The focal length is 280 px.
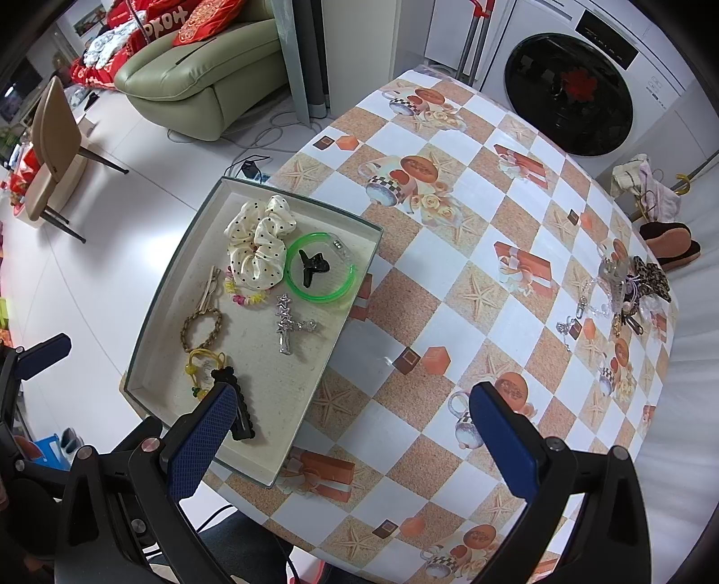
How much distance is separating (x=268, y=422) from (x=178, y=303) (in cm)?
18.2

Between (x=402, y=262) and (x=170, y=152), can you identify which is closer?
(x=402, y=262)

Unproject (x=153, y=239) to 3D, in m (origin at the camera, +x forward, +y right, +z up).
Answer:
(0.944, -0.858, 0.292)

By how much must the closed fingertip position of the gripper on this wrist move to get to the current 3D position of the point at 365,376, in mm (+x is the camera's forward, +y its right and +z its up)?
(158, 13, -37)

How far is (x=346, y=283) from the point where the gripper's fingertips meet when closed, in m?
0.174

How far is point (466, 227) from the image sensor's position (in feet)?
1.042

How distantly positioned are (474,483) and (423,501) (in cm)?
6.5

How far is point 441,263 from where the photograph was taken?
30.9 cm

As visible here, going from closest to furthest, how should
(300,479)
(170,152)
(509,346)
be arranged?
(300,479), (509,346), (170,152)

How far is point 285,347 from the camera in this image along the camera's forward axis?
279 mm

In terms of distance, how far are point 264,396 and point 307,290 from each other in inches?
4.92

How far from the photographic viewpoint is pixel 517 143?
34.1 centimetres

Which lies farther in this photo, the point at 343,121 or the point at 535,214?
the point at 343,121

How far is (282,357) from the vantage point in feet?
0.935

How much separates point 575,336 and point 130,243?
1517mm

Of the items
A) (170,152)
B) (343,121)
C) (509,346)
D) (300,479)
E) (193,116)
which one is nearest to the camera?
(300,479)

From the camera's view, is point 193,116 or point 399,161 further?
point 193,116

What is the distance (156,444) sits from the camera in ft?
0.216

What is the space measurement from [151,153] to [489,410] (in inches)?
68.09

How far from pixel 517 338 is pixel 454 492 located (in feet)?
0.659

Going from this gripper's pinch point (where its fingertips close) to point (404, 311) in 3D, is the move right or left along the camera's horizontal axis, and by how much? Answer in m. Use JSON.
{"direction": "right", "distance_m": 0.056}

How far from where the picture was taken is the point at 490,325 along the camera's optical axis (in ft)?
0.969

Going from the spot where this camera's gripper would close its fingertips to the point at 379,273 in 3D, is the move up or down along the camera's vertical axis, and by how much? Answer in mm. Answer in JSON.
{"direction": "up", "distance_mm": 74}

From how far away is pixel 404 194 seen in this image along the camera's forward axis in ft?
1.069

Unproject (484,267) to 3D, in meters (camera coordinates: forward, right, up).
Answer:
(0.308, 0.160, 0.048)

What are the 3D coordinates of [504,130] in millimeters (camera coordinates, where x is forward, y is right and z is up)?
(345, 258, 298)

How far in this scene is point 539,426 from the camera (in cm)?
27.1
